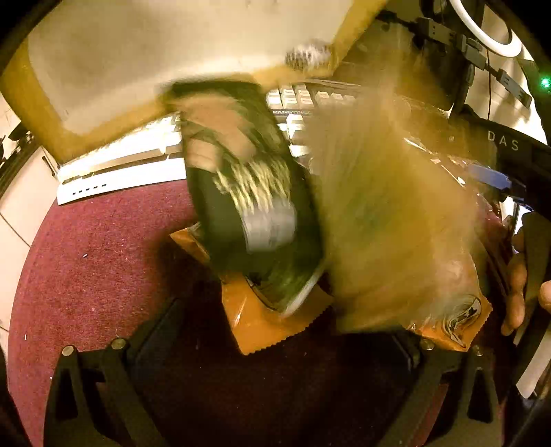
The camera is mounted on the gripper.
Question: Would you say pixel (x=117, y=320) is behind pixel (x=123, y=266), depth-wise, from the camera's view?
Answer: nope

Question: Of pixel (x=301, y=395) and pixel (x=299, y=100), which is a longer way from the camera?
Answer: Probably pixel (x=299, y=100).

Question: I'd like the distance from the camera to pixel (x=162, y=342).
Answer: Roughly 0.078 m from the viewpoint.

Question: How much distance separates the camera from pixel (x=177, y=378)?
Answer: It's roughly 0.088 m from the lens.

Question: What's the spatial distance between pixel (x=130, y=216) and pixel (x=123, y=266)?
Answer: Roughly 0.050 m.

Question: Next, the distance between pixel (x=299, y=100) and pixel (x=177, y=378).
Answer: Around 0.279 m.

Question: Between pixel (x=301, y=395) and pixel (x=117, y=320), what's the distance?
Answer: Looks like 0.119 m.

